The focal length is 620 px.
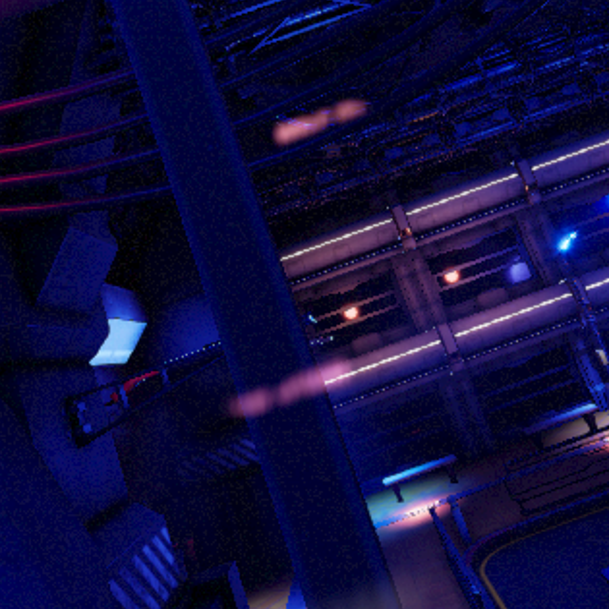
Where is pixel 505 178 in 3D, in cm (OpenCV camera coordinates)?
(744, -473, 2246)

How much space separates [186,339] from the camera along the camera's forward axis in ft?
63.3

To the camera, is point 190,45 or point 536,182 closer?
point 190,45

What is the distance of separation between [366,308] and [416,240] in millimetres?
3205

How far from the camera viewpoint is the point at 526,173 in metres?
22.3

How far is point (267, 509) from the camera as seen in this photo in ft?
60.5

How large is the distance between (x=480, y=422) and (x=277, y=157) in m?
20.3

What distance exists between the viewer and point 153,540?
8525 mm

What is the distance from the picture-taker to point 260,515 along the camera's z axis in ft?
60.5

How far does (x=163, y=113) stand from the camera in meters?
1.51

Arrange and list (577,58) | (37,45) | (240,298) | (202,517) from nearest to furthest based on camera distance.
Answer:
(240,298) < (37,45) < (577,58) < (202,517)

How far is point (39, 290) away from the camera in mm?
7162

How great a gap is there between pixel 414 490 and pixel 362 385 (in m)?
3.78

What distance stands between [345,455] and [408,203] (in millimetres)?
22008

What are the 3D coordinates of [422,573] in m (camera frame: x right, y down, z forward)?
(2.59, 5.78, 14.29)

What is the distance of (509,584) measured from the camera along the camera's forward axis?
41.6ft

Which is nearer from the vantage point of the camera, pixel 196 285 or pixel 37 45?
pixel 37 45

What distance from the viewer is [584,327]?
72.4 feet

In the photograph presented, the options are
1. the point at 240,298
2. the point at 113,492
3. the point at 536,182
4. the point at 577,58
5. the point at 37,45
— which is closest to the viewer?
the point at 240,298

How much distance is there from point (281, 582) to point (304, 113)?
40.9ft

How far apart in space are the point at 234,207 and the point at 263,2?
704 cm

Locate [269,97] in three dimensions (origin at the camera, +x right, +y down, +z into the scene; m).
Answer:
(-0.86, -5.18, 14.87)
